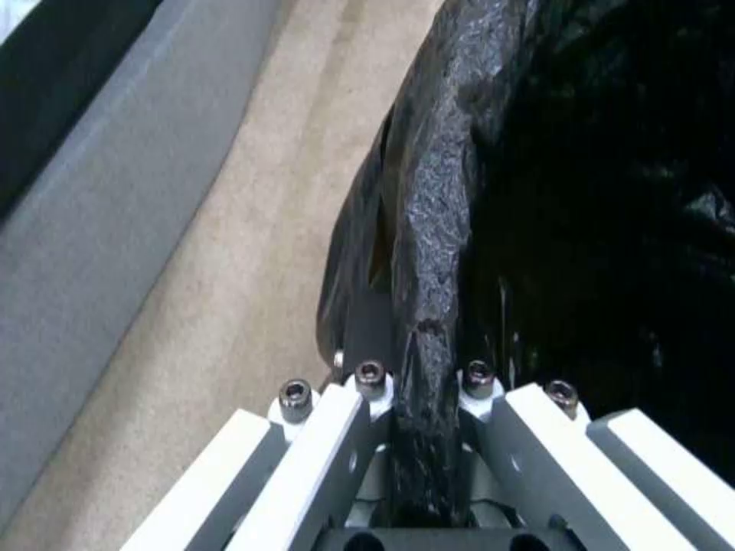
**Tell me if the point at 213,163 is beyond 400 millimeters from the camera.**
Yes

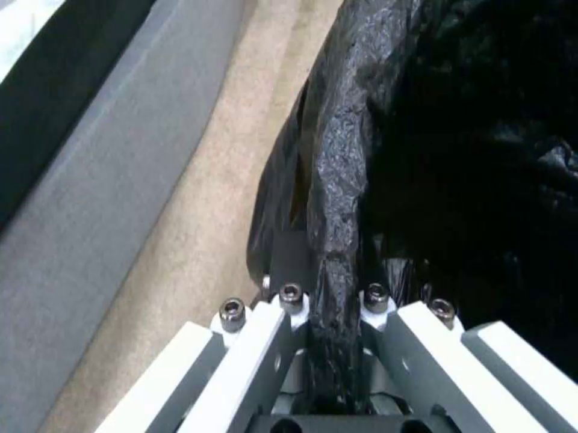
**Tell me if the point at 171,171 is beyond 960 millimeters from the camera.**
No

